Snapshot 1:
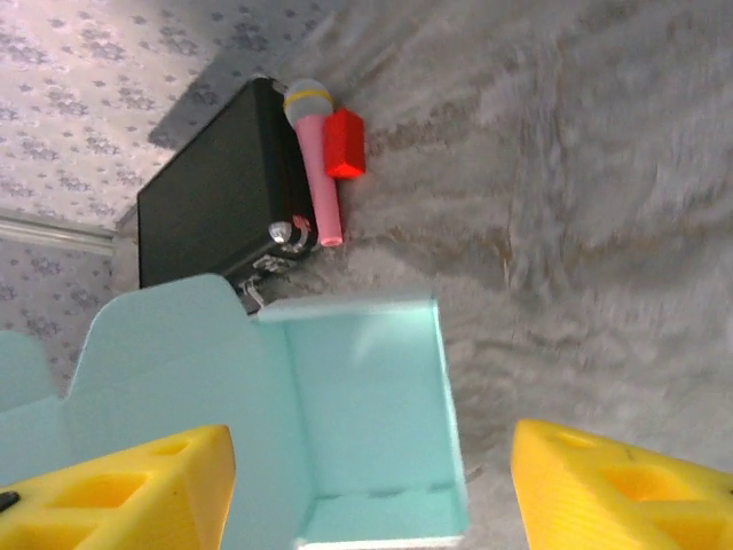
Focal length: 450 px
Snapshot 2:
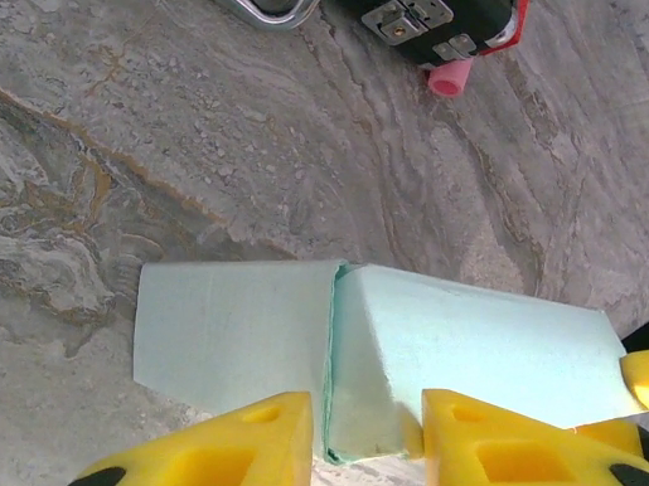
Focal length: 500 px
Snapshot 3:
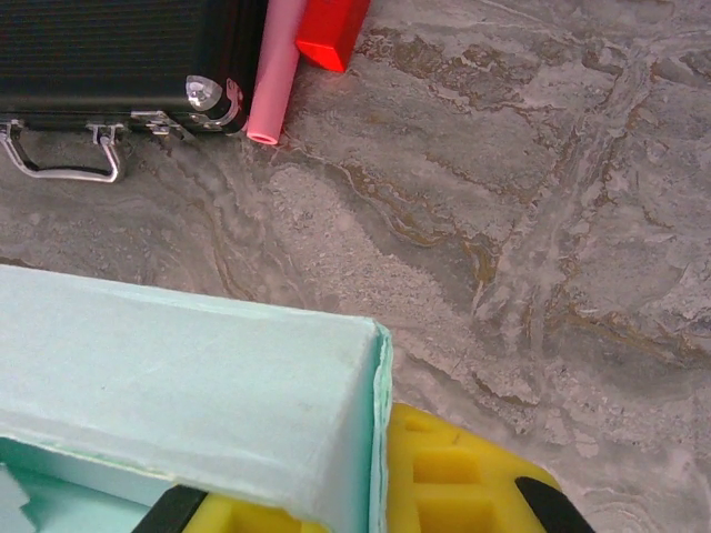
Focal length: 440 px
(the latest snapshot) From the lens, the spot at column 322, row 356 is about eight centimetres away.
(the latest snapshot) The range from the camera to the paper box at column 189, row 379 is seven centimetres.
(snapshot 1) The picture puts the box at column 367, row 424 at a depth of twenty-nine centimetres.
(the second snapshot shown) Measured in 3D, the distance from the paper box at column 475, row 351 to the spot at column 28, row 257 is fourteen centimetres.
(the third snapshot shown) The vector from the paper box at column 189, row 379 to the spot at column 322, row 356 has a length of two centimetres.
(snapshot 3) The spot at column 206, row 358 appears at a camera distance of eight centimetres.
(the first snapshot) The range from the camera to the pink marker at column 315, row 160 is forty-five centimetres.
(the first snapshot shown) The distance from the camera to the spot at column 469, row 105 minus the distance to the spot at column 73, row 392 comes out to twenty centimetres.
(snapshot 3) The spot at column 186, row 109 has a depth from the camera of twenty-seven centimetres.
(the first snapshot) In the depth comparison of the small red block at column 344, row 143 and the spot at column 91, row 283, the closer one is the small red block at column 344, row 143.
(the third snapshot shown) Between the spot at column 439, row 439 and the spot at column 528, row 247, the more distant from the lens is the spot at column 528, row 247.
